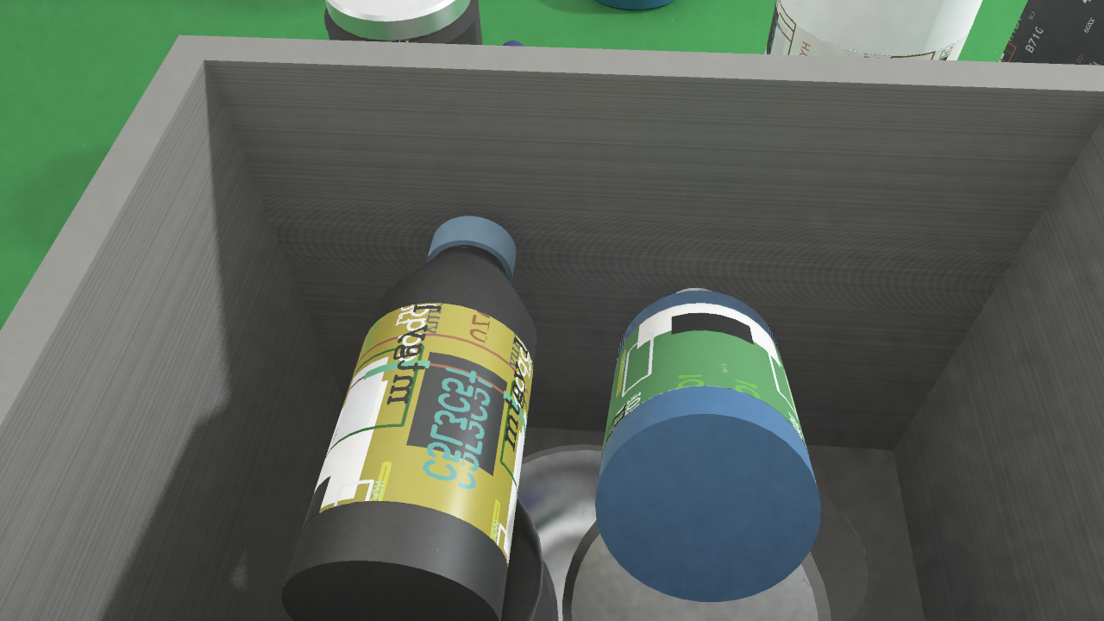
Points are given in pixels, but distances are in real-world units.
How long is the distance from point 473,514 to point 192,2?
2.058 ft

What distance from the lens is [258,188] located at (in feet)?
0.996

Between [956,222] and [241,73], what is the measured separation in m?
0.243

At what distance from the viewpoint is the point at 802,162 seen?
27.3cm

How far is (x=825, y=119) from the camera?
25.8cm

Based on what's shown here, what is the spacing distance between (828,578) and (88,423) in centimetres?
25.3

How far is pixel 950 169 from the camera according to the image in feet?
0.886

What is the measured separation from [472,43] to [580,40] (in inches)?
7.55

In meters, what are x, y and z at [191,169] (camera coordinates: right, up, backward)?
(-0.111, 0.043, -0.257)

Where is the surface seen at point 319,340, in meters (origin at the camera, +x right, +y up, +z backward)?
(-0.106, -0.014, -0.379)

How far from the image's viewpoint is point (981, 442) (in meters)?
0.318

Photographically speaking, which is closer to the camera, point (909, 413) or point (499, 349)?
point (499, 349)

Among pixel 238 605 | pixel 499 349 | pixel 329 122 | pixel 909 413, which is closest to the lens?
pixel 499 349

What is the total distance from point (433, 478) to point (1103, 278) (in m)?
0.202

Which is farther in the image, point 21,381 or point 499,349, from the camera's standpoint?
point 499,349

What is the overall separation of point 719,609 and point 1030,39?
0.321m

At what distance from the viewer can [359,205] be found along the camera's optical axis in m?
0.306

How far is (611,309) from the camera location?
34.3 cm

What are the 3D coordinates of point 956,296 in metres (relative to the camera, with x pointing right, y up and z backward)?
(0.155, 0.005, -0.319)

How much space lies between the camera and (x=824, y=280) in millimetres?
318

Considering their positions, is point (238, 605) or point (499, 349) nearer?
point (499, 349)

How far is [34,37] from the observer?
2.133 feet

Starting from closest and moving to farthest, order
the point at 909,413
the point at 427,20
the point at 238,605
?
the point at 238,605 → the point at 909,413 → the point at 427,20
